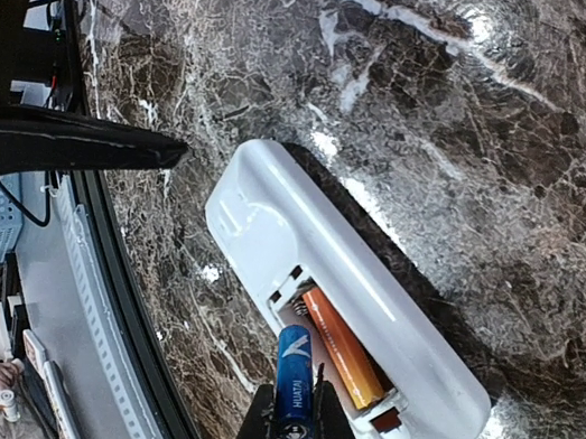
How far from the camera would you say the spot at (x=312, y=437) is? In cm, please.
8.2
How far away from the viewer does the spot at (x=165, y=324) sit? In cm, please.
22.4
Depth of the spot at (x=567, y=169) from the viewer? In cm, please.
8.5
What's the z-distance of the spot at (x=556, y=230) from the camera? In cm, please.
8.8
For this image, determine the depth of the spot at (x=434, y=264). In cm, please.
11.4
depth from camera for the spot at (x=383, y=403)
In cm, please.
10.4
how far is the spot at (x=383, y=403) from the spot at (x=567, y=169) in real life
In cm, please.
8.5
Q: distance between the spot at (x=165, y=324) and the spot at (x=556, y=230)? In cm, please.
21.3
